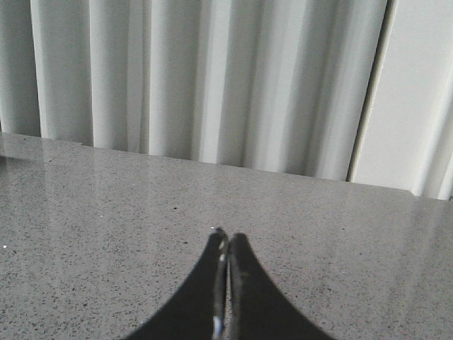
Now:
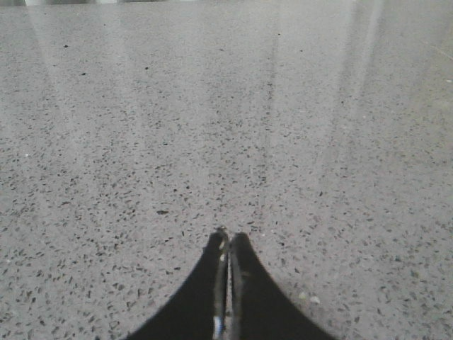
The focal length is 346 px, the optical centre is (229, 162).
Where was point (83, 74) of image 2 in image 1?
[184, 242]
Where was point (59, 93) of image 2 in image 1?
[166, 261]
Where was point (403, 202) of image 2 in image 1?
out of view
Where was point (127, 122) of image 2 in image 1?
hidden
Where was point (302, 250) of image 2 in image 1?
out of view
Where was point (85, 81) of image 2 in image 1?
[185, 251]
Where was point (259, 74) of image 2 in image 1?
[320, 274]
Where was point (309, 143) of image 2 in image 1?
out of view
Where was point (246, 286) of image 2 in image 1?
on the gripper
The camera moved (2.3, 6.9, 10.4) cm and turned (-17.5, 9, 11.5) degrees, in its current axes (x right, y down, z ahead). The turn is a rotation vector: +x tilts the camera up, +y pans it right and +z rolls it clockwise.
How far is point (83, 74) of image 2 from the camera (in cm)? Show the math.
In image 1: (184, 242)
Lens distortion: small
Corrected for the turn = (184, 242) rotated by (17.5, -9, -11.5) degrees = (136, 149)
Shift in y = 149 − 74 = 75 px
Pixels from centre = 149 − 162 = -13 px
Depth = (focal length × move down − pixels from centre × move ahead) / shift = (346 × 6.9 − (-13) × 10.4) / 75 = (2387.4 − (-135.2)) / 75 = 2522.6 / 75 = 33.6 cm
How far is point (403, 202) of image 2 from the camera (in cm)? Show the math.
In image 1: out of view, so can't triangulate
Estimated depth ≈ 19.6 cm
